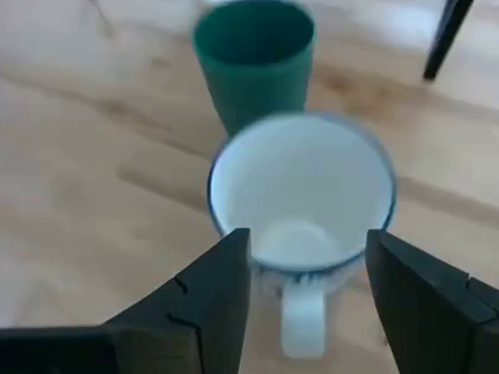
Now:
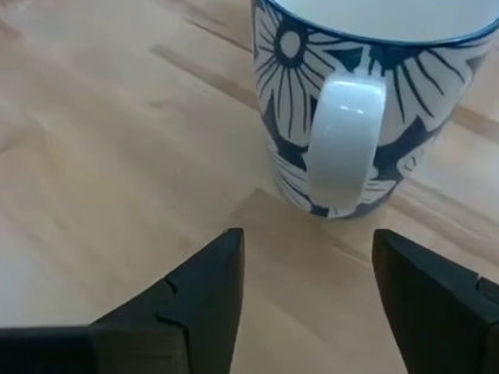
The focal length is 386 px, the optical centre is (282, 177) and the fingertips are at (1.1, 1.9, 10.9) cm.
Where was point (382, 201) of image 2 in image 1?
[339, 290]
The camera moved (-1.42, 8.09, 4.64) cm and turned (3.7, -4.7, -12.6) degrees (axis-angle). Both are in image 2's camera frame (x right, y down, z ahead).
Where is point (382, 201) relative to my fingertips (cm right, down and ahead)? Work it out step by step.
Match in image 1: (339, 290)
Lens distortion: small
With the camera's turn undone = (339, 290) rotated by (-3.7, 4.7, 12.6) degrees = (343, 333)
Parallax in y = 333 - 201 = 132 px
Pixels from centre = 333 - 177 = 156 px
Depth = (focal length × move down - pixels from centre × move ahead) / parallax = (386 × 8.09 - 156 × 4.64) / 132 = (3122.74 - 723.84) / 132 = 2398.9 / 132 = 18.2 cm
Right of the camera = (x - centre x) × depth / focal length = (382 - 282) × 18.2 / 386 = 4.7 cm
Down from the camera = (y - centre y) × depth / focal length = (201 - 177) × 18.2 / 386 = 1.1 cm
Offset = (right, down, depth) - fingertips = (4.7, 1.1, 18.2) - (1.1, 1.9, 10.9) = (3.6, -0.8, 7.3) cm
Would closing now pinch that exact spot? no
